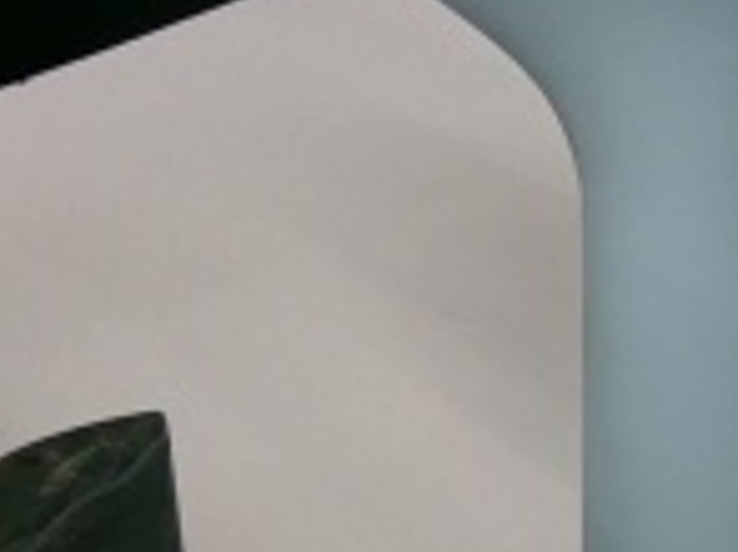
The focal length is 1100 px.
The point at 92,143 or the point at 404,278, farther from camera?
point at 92,143
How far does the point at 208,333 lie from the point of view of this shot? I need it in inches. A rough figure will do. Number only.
14
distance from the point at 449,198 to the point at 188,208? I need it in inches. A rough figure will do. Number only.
4
